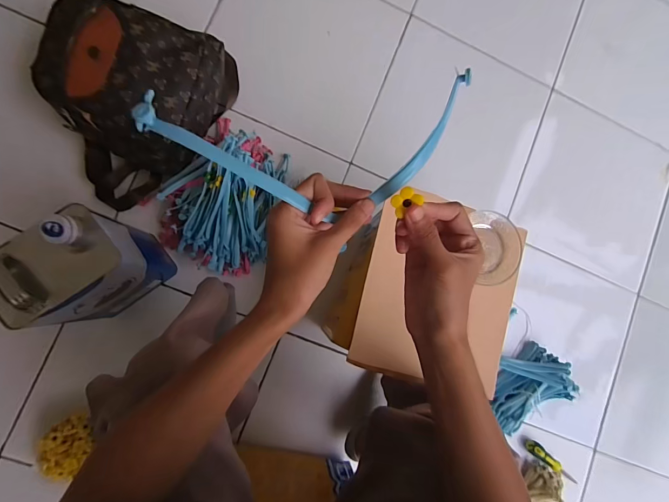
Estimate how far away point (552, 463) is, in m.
0.770
